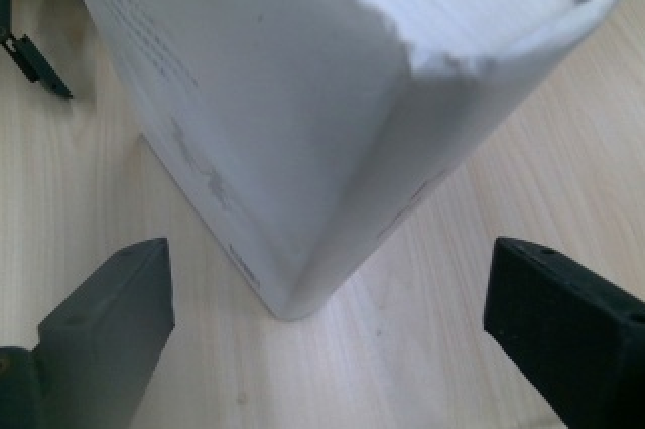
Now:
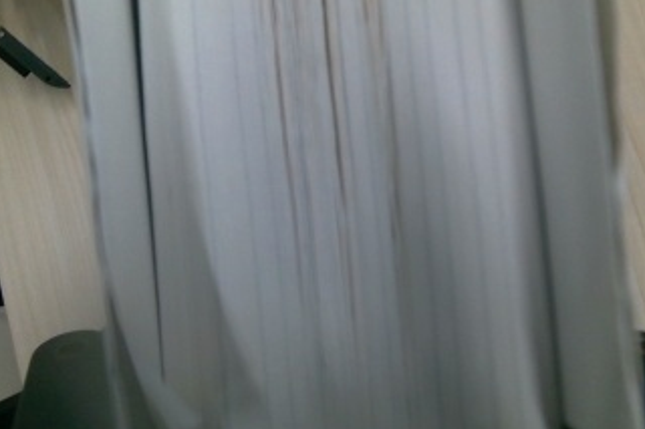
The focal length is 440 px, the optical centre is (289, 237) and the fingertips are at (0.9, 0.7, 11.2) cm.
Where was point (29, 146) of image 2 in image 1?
[13, 145]
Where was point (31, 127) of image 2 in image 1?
[20, 130]
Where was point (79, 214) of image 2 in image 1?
[47, 211]
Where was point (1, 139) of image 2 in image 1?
out of view
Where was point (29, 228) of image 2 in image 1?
out of view
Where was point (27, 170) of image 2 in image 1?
[5, 165]
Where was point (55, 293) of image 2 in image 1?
[3, 288]
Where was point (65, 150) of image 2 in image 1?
[47, 153]
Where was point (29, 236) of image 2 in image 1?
out of view
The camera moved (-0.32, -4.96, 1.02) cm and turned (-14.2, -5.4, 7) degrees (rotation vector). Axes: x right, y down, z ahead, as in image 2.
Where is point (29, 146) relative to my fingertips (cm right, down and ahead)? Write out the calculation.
In image 1: (13, 145)
Lens distortion: small
With the camera's turn undone = (13, 145) rotated by (14.2, 5.4, -7) degrees = (34, 66)
Shift in y = 66 - 146 = -80 px
Pixels from centre = 66 - 237 = -171 px
Depth = (focal length × move down - pixels from centre × move ahead) / shift = (440 × (-4.96) - (-171) × 1.02) / (-80) = (-2182.4 - (-174.42)) / (-80) = -2007.98 / (-80) = 25.1 cm
Right of the camera ≈ -15.0 cm
Down from the camera ≈ -5.3 cm
From the fingertips = (right, down, depth) - fingertips = (-15.0, -5.3, 25.1) - (0.9, 0.7, 11.2) = (-15.9, -6.0, 13.9) cm
Between the fingers? no
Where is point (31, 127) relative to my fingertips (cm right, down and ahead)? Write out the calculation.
In image 1: (20, 130)
Lens distortion: small
With the camera's turn undone = (20, 130) rotated by (14.2, 5.4, -7) degrees = (37, 48)
Shift in y = 48 - 127 = -79 px
Pixels from centre = 48 - 237 = -189 px
Depth = (focal length × move down - pixels from centre × move ahead) / shift = (440 × (-4.96) - (-189) × 1.02) / (-79) = (-2182.4 - (-192.78)) / (-79) = -1989.62 / (-79) = 25.2 cm
Right of the camera ≈ -15.0 cm
Down from the camera ≈ -6.3 cm
From the fingertips = (right, down, depth) - fingertips = (-15.0, -6.3, 25.2) - (0.9, 0.7, 11.2) = (-15.9, -7.0, 14.0) cm
Between the fingers? no
